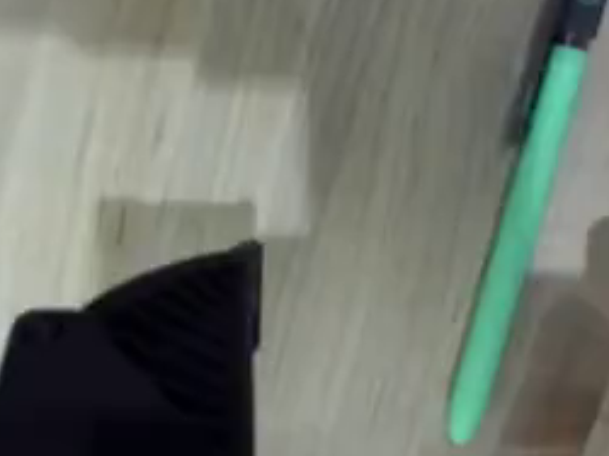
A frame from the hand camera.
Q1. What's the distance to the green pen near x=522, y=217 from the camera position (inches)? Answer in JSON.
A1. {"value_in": 9.7}

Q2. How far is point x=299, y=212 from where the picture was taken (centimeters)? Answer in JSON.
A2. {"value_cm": 25.2}

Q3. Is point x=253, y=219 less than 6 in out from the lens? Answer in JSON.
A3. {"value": false}

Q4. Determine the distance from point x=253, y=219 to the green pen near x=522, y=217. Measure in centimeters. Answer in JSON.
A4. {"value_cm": 7.4}

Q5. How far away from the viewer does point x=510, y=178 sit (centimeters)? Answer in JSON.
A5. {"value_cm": 24.8}

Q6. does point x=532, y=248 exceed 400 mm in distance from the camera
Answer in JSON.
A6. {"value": false}

